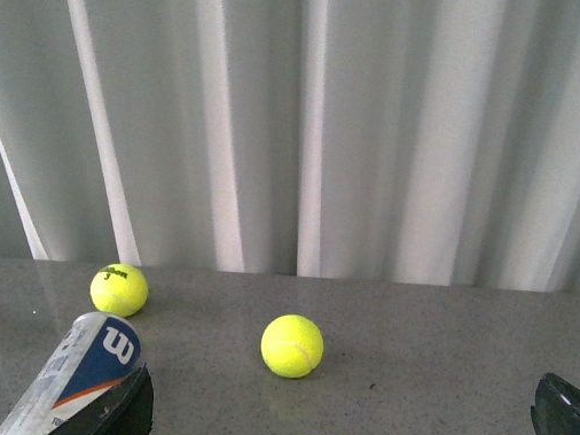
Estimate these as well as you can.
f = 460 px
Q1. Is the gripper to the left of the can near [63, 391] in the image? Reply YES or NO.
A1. NO.

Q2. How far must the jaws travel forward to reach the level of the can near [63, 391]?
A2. Roughly 20.3 cm.

